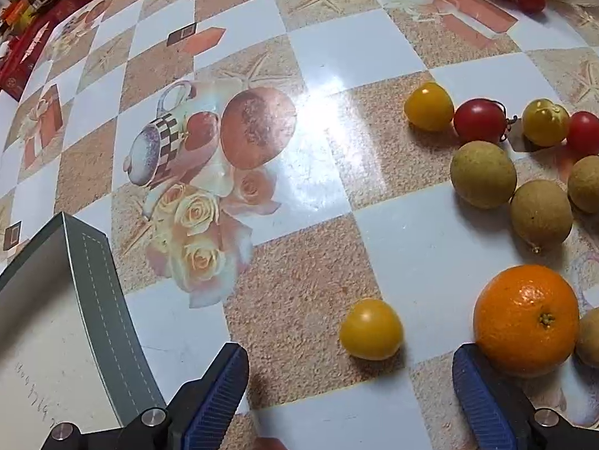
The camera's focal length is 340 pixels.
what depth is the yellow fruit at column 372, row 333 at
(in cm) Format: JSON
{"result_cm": 11.1}
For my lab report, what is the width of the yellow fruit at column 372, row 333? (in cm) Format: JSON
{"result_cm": 2.1}
